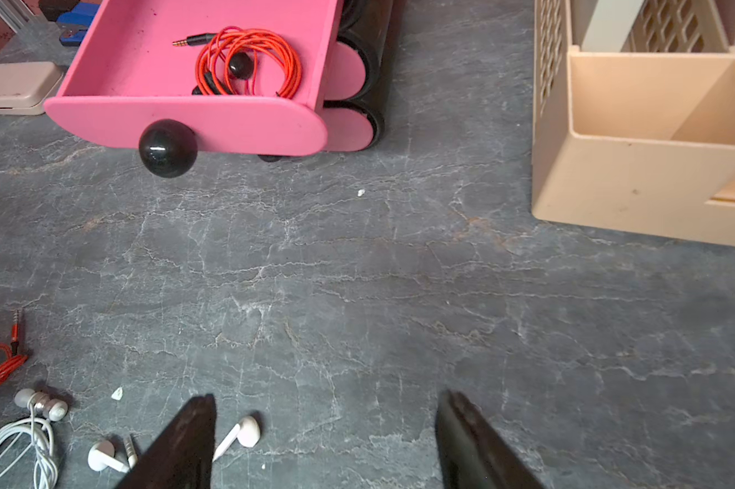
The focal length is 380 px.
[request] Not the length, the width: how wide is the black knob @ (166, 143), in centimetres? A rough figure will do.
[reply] About 3cm, judging by the image.
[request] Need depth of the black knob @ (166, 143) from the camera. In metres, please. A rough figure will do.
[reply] It's about 0.20m away.
